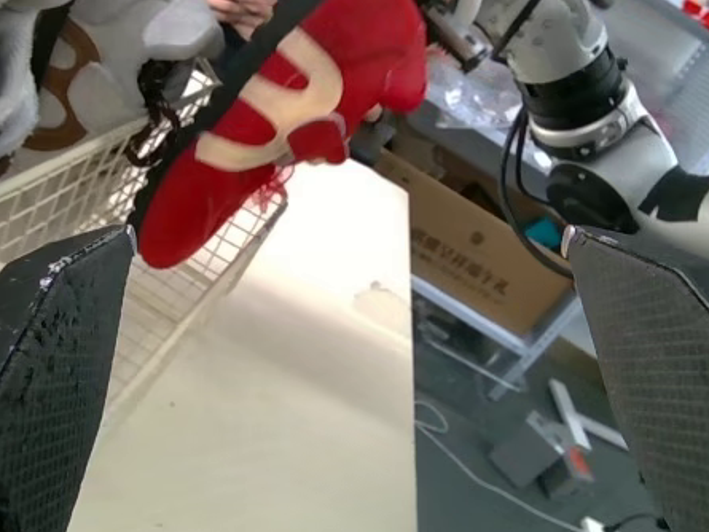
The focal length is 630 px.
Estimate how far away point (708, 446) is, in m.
0.07
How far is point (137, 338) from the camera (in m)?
0.37
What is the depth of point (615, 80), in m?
0.38
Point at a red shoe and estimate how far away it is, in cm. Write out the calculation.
Location: (344, 54)
Edge pixels: (135, 210), (413, 4)
Apparent span = sqrt((413 - 135)^2 + (210 - 4)^2) = 346 px
True span ≈ 13.9 cm
Distance = focal length * true span / apparent span = 630 * 13.9 / 346 = 25.3 cm
